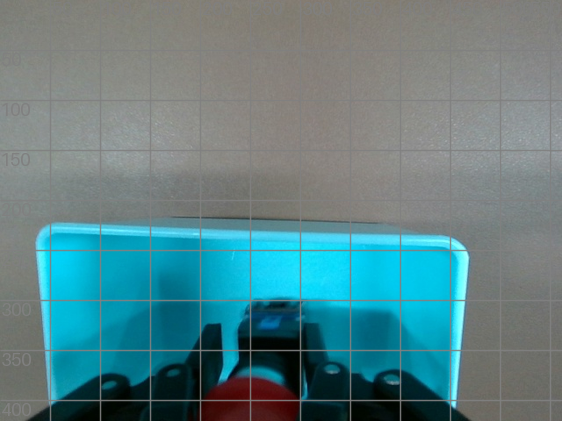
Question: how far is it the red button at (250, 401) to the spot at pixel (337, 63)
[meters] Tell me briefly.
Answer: It comes to 0.147 m.

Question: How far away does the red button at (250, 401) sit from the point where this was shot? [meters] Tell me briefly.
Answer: I'd estimate 0.100 m.

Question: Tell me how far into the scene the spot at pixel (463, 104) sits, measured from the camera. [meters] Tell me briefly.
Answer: The spot at pixel (463, 104) sits about 0.159 m away.

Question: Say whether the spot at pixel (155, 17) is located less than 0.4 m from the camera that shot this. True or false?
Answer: true

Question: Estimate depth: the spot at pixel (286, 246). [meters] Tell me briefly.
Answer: It's about 0.176 m away.

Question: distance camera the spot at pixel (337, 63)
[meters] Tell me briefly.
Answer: Roughly 0.163 m from the viewpoint.

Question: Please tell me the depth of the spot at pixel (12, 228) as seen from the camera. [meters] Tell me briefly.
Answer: 0.194 m, roughly.

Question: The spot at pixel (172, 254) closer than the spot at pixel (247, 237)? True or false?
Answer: false

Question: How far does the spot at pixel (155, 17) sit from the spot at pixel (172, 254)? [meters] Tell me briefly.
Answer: It comes to 0.123 m.

